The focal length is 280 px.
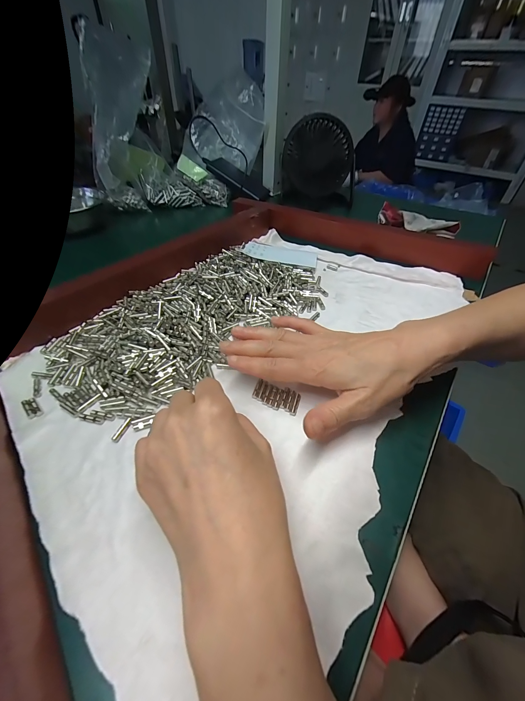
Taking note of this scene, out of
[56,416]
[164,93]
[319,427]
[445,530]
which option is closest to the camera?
[319,427]

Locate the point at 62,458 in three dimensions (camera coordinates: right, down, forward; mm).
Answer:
(-146, 80, 202)

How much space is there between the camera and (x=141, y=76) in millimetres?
430

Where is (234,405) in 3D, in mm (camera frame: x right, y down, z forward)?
(-23, 47, 235)

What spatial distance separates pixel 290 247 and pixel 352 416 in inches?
12.67

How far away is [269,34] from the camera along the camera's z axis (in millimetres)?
474

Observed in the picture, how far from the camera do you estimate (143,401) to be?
233 millimetres

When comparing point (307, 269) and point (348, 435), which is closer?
point (348, 435)

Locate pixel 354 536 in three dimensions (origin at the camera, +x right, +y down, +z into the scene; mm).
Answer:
(56, 113, 165)

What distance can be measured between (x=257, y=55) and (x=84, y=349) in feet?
2.004

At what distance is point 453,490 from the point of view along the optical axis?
375 mm

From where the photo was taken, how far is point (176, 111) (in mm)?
657

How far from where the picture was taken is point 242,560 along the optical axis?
11.0 centimetres

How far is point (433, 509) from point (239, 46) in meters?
0.834

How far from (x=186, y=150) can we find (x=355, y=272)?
1.467ft

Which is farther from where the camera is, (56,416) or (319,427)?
(56,416)

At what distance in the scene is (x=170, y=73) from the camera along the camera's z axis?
0.620 m

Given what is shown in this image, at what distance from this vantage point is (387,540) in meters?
0.165

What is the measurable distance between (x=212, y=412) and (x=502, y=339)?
23.1 cm

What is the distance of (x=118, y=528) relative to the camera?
16.9cm

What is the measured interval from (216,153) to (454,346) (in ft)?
2.083

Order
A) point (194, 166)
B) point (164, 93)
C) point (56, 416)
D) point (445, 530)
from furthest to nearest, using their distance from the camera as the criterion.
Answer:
point (164, 93) → point (194, 166) → point (445, 530) → point (56, 416)

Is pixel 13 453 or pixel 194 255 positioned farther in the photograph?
pixel 194 255
